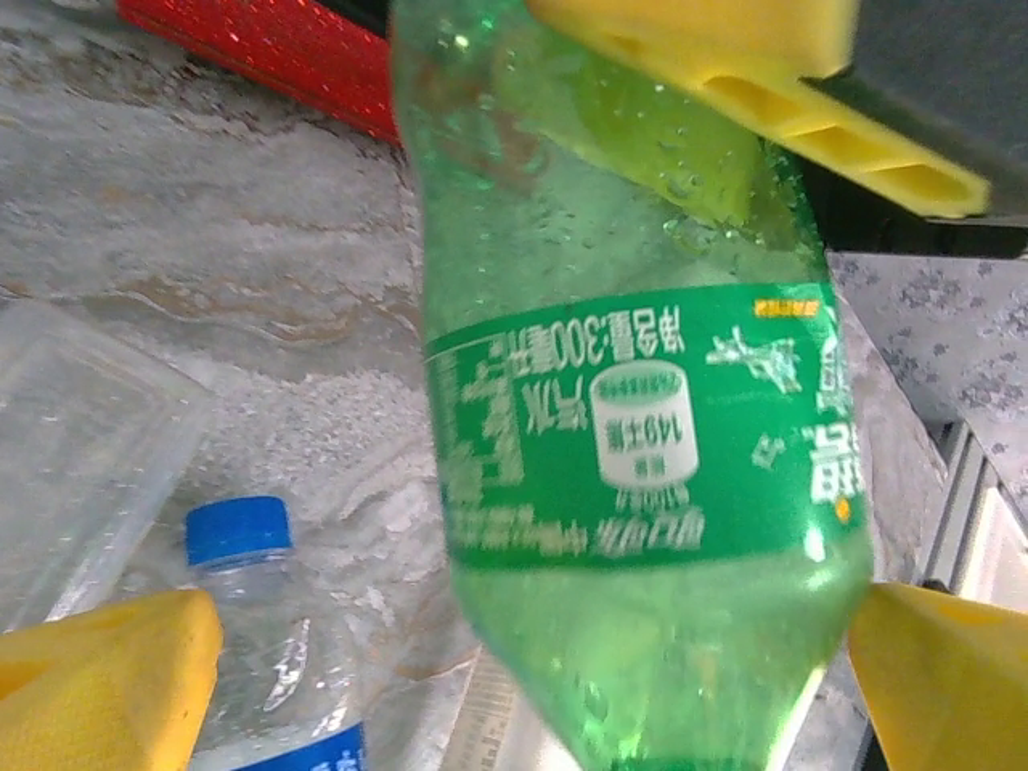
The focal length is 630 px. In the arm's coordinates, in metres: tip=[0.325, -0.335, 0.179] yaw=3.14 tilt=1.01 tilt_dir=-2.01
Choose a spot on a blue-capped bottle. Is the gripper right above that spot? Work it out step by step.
Blue-capped bottle: at (283, 713)
Going straight down, the gripper lands at: (530, 623)
Error right in the picture ≈ -0.006 m
Error up in the picture ≈ -0.017 m
Picture right, in the arm's axes = (cos(yaw), sin(yaw)) = (cos(3.14), sin(3.14)) = (-1.000, 0.002)
Picture up, in the arm's axes = (-sin(yaw), cos(yaw)) = (-0.002, -1.000)
Move = error right × picture right + error up × picture up = -0.006 × (-1.000, 0.002) + (-0.017) × (-0.002, -1.000) = (0.006, 0.017) m
Goal = tip + move = (0.325, -0.335) + (0.006, 0.017) = (0.331, -0.318) m
Distance to move = √(0.006² + 0.017²) = 0.018 m
Lined up (within 0.02 m)? 0.018 < 0.02, so yes
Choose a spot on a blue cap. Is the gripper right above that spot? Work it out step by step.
Blue cap: at (241, 526)
Going straight down, the gripper lands at: (530, 623)
Error right in the picture ≈ -0.023 m
Error up in the picture ≈ 0.032 m
Picture right, in the arm's axes = (cos(yaw), sin(yaw)) = (cos(3.14), sin(3.14)) = (-1.000, 0.002)
Picture up, in the arm's axes = (-sin(yaw), cos(yaw)) = (-0.002, -1.000)
Move = error right × picture right + error up × picture up = -0.023 × (-1.000, 0.002) + 0.032 × (-0.002, -1.000) = (0.023, -0.032) m
Goal = tip + move = (0.325, -0.335) + (0.023, -0.032) = (0.348, -0.367) m
Distance to move = √(0.023² + (-0.032)²) = 0.039 m
Lined up (within 0.02 m)? 0.039 ≥ 0.02, so no
